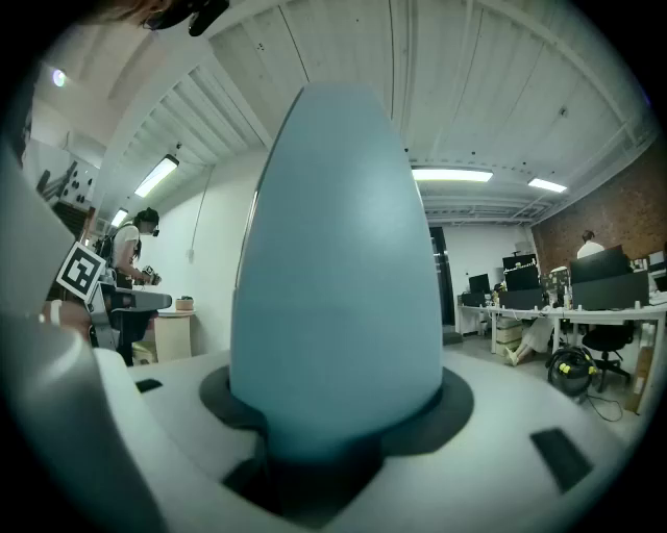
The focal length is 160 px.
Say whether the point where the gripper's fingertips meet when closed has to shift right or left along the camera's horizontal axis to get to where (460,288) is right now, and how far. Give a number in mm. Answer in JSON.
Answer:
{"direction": "right", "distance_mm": 2754}

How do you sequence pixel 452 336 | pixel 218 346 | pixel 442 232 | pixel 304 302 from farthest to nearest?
1. pixel 442 232
2. pixel 452 336
3. pixel 218 346
4. pixel 304 302

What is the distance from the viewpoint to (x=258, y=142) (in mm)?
1407

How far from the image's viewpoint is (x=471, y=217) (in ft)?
9.049

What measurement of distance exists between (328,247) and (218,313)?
1.566 m

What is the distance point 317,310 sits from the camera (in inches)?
2.40

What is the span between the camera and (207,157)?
4.656 feet

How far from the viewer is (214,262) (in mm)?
1271

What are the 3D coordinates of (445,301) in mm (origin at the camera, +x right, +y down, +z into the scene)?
(2430, 786, 2940)

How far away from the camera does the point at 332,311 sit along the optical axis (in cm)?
6.1

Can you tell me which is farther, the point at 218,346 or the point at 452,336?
the point at 452,336

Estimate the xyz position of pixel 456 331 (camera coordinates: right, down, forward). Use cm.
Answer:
(267.3, 143.8, 273.2)

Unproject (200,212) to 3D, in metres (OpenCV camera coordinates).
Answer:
(-1.522, -0.602, 1.443)

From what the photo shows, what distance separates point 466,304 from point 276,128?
3937 mm

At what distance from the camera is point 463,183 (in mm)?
1969

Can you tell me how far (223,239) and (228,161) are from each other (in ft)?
3.507

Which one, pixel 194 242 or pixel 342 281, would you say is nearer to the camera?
pixel 342 281

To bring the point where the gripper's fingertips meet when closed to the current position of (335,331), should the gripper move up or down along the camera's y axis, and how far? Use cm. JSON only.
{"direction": "up", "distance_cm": 2.7}

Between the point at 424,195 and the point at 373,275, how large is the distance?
2.953 m

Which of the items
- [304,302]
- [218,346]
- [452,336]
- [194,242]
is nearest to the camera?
[304,302]

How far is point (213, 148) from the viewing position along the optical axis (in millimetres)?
1325

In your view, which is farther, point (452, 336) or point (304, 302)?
point (452, 336)

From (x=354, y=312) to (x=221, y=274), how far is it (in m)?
1.545

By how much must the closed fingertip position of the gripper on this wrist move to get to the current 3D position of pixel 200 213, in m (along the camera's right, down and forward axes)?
(-1.511, -0.641, 1.334)

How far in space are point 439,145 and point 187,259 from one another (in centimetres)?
320.8

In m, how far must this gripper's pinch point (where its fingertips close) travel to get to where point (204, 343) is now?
1.756

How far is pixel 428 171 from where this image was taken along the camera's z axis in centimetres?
139.2
